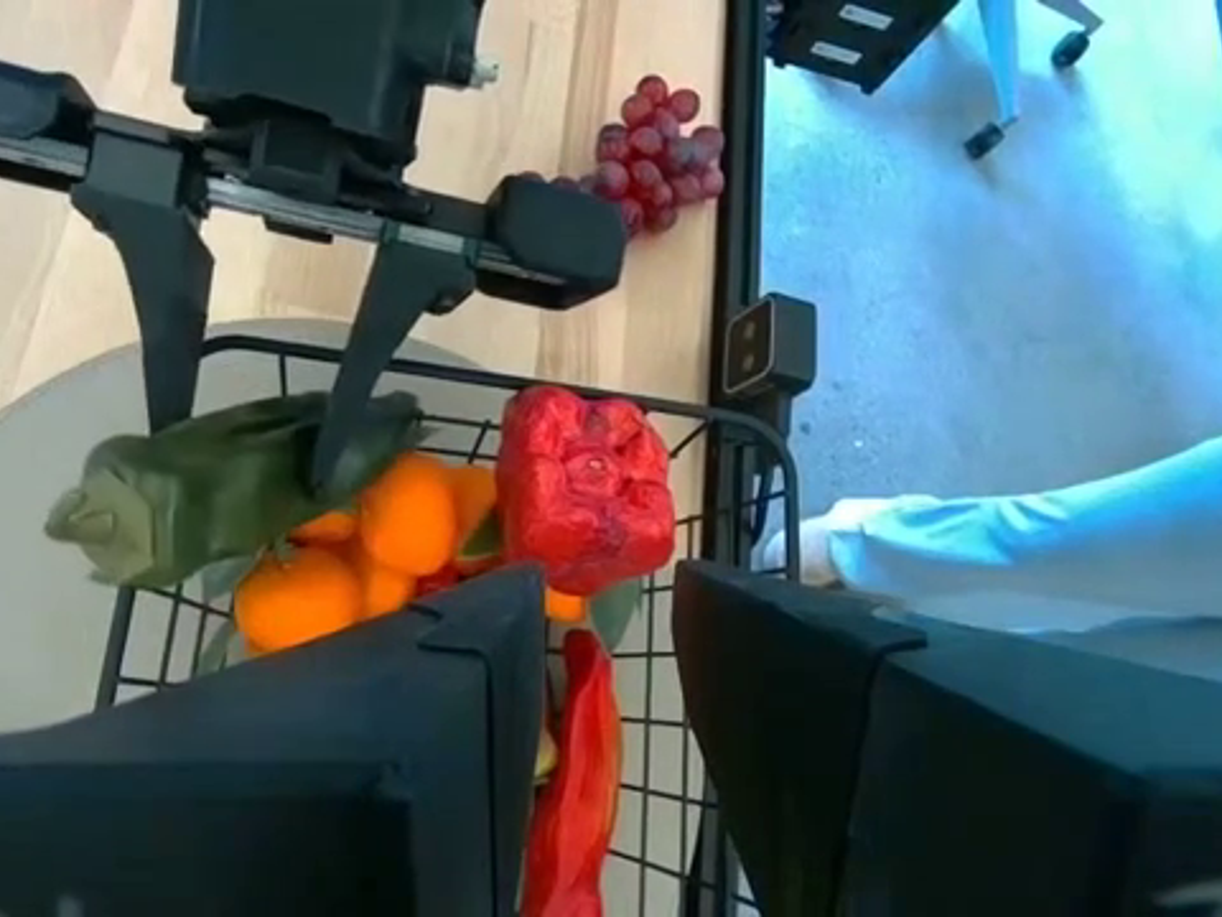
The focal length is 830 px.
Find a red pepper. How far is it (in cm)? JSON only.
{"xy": [584, 497], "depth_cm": 26.8}
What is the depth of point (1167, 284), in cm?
203.8
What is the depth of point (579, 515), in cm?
26.5
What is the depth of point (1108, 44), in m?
2.24
